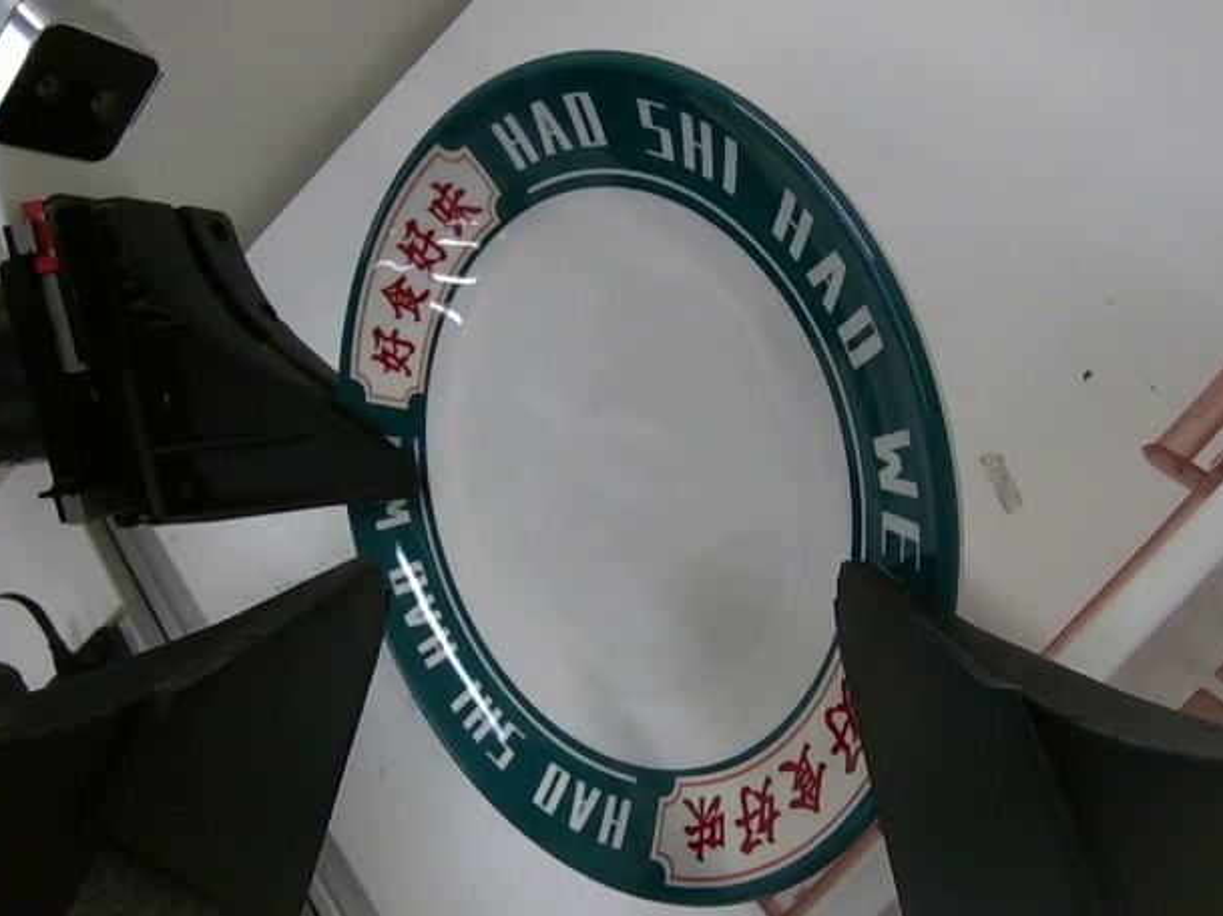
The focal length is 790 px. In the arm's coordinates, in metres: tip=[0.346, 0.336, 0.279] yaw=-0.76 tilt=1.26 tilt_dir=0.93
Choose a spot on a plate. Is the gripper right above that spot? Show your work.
Plate: at (631, 332)
Going straight down, the gripper lands at: (688, 624)
Offset right in the image ~ -0.004 m
Offset up in the image ~ 0.067 m
Image right, in the arm's axes = (cos(yaw), sin(yaw)) = (cos(-0.76), sin(-0.76)) = (0.725, -0.689)
Image up, in the arm's axes = (-sin(yaw), cos(yaw)) = (0.689, 0.725)
Move = offset right * image right + offset up * image up = -0.004 * (0.725, -0.689) + 0.067 * (0.689, 0.725) = (0.043, 0.051) m
Goal = tip + move = (0.346, 0.336) + (0.043, 0.051) = (0.389, 0.387) m
Distance to move = sqrt(0.043**2 + 0.051**2) = 0.067 m
Lined up (within 0.02 m)? 0.067 >= 0.02, so no
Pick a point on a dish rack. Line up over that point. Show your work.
Dish rack: at (1193, 561)
Going straight down, the gripper lands at: (688, 624)
Offset right in the image ~ 0.121 m
Offset up in the image ~ 0.015 m
Image right, in the arm's axes = (cos(yaw), sin(yaw)) = (cos(-0.76), sin(-0.76)) = (0.725, -0.689)
Image up, in the arm's axes = (-sin(yaw), cos(yaw)) = (0.689, 0.725)
Move = offset right * image right + offset up * image up = 0.121 * (0.725, -0.689) + 0.015 * (0.689, 0.725) = (0.098, -0.072) m
Goal = tip + move = (0.346, 0.336) + (0.098, -0.072) = (0.444, 0.264) m
Distance to move = sqrt(0.098**2 + (-0.072)**2) = 0.122 m
Lined up before moving (within 0.02 m)? 0.122 >= 0.02, so no
